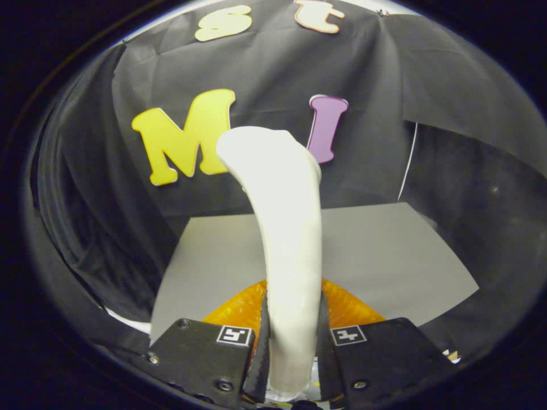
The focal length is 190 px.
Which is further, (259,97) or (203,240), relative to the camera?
(259,97)

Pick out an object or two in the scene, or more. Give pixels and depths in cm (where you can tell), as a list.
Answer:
- white garment steamer (285, 228)
- grey tabletop (399, 257): 26.4 cm

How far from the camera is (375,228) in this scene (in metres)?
0.339

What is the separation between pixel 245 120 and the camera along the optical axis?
19.88 inches

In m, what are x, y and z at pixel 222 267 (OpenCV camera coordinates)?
(-0.088, 0.117, 0.288)

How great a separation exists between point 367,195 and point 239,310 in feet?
2.592

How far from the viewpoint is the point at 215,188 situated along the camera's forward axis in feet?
2.028

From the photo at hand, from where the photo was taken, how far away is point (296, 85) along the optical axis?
1.519 feet

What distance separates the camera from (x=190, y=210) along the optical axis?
643 millimetres

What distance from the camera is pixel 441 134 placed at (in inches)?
15.45

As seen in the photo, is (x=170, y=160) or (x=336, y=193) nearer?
(x=170, y=160)

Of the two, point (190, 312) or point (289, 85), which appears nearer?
point (190, 312)

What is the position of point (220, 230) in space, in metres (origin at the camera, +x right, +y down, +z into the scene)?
(-0.111, 0.059, 0.372)

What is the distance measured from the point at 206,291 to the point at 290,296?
0.670 ft

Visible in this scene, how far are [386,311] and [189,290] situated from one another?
0.298 m

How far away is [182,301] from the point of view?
0.227 meters

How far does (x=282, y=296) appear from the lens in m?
0.102

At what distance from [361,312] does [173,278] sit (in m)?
0.302
